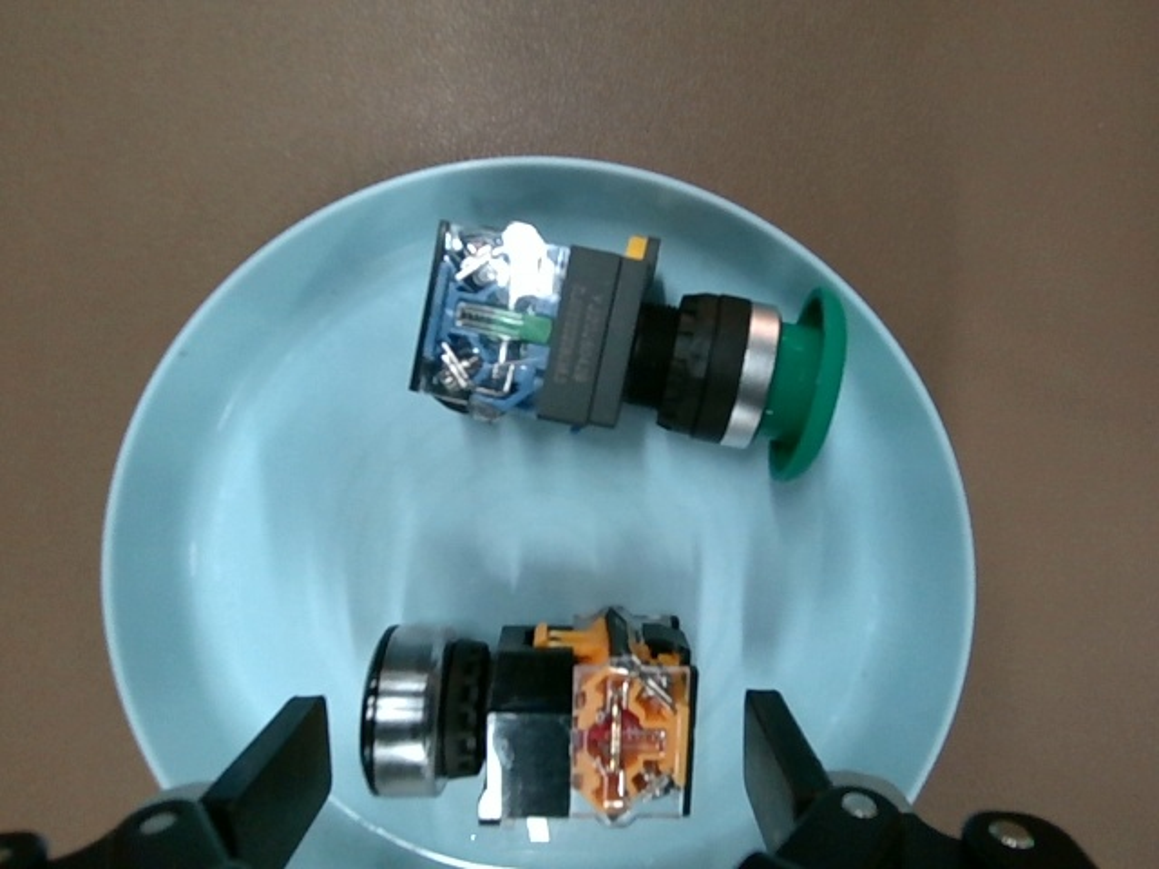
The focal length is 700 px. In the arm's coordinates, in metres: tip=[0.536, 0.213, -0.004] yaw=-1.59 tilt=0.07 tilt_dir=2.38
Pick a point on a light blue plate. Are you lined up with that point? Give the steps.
Light blue plate: at (238, 544)
Going straight down, the gripper lands at: (541, 707)
Gap right in the picture ~ -0.071 m
Gap up in the picture ~ 0.039 m
Picture right, in the arm's axes = (cos(yaw), sin(yaw)) = (cos(-1.59), sin(-1.59)) = (-0.019, -1.000)
Picture up, in the arm's axes = (-sin(yaw), cos(yaw)) = (1.000, -0.019)
Move = gap right * picture right + gap up * picture up = -0.071 * (-0.019, -1.000) + 0.039 * (1.000, -0.019) = (0.040, 0.070) m
Target = tip + move = (0.536, 0.213) + (0.040, 0.070) = (0.576, 0.283) m
Distance to move = sqrt(0.040**2 + 0.070**2) = 0.081 m
Lined up (within 0.02 m)? 0.081 >= 0.02, so no
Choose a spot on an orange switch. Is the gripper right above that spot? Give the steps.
Orange switch: at (544, 734)
Going straight down, the gripper lands at: (541, 707)
Gap right in the picture ~ 0.004 m
Gap up in the picture ~ 0.007 m (measured parallel to the ground, though from here the point appears below the landing spot)
Picture right, in the arm's axes = (cos(yaw), sin(yaw)) = (cos(-1.59), sin(-1.59)) = (-0.019, -1.000)
Picture up, in the arm's axes = (-sin(yaw), cos(yaw)) = (1.000, -0.019)
Move = gap right * picture right + gap up * picture up = 0.004 * (-0.019, -1.000) + 0.007 * (1.000, -0.019) = (0.007, -0.004) m
Target = tip + move = (0.536, 0.213) + (0.007, -0.004) = (0.543, 0.209) m
Distance to move = sqrt(0.007**2 + (-0.004)**2) = 0.008 m
Lined up (within 0.02 m)? 0.008 < 0.02, so yes
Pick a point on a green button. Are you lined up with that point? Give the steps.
Green button: at (616, 346)
Going straight down, the gripper lands at: (541, 707)
Gap right in the picture ~ 0.019 m
Gap up in the picture ~ 0.083 m
Picture right, in the arm's axes = (cos(yaw), sin(yaw)) = (cos(-1.59), sin(-1.59)) = (-0.019, -1.000)
Picture up, in the arm's axes = (-sin(yaw), cos(yaw)) = (1.000, -0.019)
Move = gap right * picture right + gap up * picture up = 0.019 * (-0.019, -1.000) + 0.083 * (1.000, -0.019) = (0.083, -0.021) m
Target = tip + move = (0.536, 0.213) + (0.083, -0.021) = (0.619, 0.192) m
Distance to move = sqrt(0.083**2 + (-0.021)**2) = 0.086 m
Lined up (within 0.02 m)? 0.086 >= 0.02, so no
